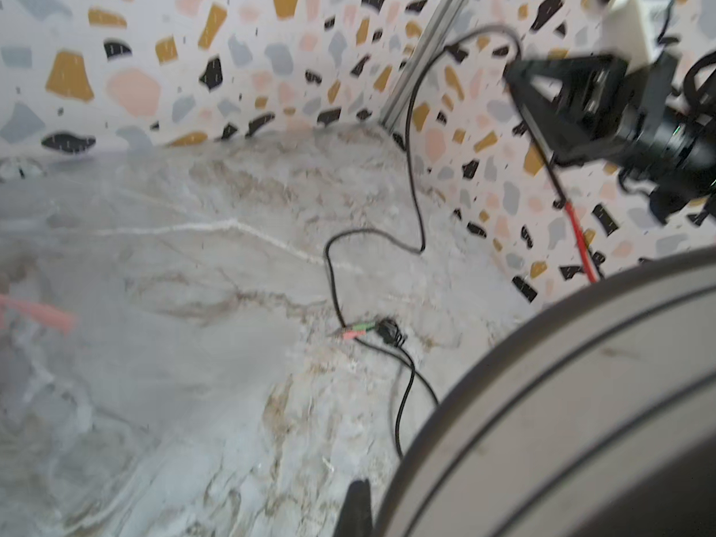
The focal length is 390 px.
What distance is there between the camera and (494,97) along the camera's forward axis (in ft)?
2.313

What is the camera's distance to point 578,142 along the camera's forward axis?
291 millimetres

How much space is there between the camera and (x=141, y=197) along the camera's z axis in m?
0.465

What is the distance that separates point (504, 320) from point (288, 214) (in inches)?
15.29

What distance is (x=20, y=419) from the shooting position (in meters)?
0.312

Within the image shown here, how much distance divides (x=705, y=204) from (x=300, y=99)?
554mm

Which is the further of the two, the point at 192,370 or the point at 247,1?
the point at 247,1

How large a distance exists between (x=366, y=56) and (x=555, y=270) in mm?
506

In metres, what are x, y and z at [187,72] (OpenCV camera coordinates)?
(-0.202, -0.218, 0.493)

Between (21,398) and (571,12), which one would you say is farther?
(571,12)

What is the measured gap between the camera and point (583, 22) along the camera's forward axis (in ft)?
1.934

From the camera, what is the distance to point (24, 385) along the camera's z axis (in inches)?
12.77

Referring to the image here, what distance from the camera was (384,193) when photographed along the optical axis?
68.2 cm

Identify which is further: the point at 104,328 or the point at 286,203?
the point at 286,203

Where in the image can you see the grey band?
(621, 401)

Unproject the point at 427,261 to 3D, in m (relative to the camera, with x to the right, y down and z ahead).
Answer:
(0.117, -0.009, 0.635)

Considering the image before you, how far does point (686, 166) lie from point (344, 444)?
0.391 m

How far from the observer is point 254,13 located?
491mm
